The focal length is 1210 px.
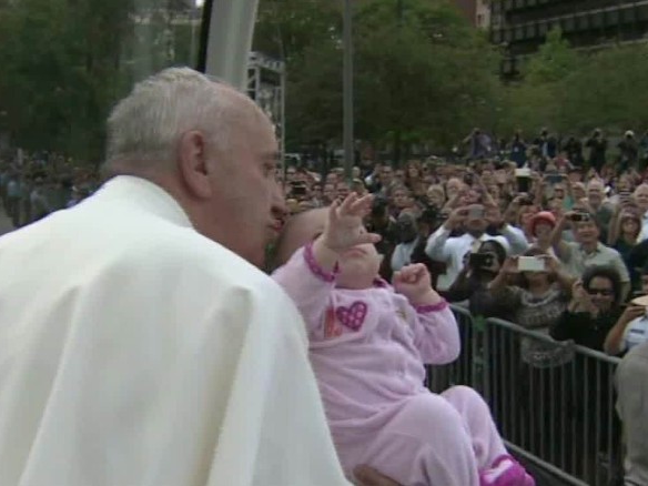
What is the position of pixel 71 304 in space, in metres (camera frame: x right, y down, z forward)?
(-0.31, 0.08, 1.48)

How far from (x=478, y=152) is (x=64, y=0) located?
2268 centimetres

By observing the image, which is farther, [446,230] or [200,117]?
[446,230]

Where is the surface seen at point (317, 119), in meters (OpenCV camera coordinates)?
(-0.16, -3.15, 30.76)

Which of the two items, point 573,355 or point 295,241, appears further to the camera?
point 573,355

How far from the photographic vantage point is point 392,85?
3054 centimetres

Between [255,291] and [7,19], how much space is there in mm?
3660

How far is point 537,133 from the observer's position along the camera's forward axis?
4261cm

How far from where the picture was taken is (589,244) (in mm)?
8299

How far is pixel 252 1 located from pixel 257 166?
318 centimetres

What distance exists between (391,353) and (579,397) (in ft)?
12.0

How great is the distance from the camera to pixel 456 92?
31208 mm

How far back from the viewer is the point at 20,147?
541 centimetres

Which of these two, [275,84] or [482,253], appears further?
[275,84]

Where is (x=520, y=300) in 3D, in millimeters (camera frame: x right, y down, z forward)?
(1165, 338, 7203)

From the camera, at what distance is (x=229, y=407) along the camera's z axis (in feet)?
4.70

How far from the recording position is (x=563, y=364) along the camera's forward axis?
22.1 feet

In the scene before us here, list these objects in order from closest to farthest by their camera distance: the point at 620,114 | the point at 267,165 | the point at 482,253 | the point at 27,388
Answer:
the point at 27,388 < the point at 267,165 < the point at 482,253 < the point at 620,114

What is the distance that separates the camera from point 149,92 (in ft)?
5.79

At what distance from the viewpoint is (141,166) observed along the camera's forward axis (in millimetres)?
1697

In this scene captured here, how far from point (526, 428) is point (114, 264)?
597 cm

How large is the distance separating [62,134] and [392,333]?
2.38 m

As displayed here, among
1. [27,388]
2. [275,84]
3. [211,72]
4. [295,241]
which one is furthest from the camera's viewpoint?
[275,84]
